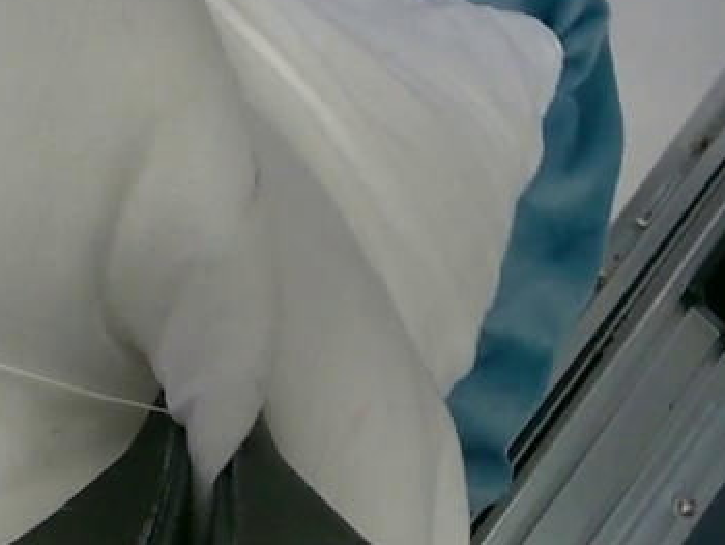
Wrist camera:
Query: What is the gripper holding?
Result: It is pinching a fold of white fabric.
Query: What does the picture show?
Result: A close-up of white fabric bunched up between dark gripper fingers, with a blue strip of cloth and a metal frame to the right.
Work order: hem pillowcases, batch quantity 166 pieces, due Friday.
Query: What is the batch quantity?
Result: The batch quantity is 166 pieces.
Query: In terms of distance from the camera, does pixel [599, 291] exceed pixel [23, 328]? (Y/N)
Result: Y
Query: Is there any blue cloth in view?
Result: Yes, there is a strip of blue cloth.
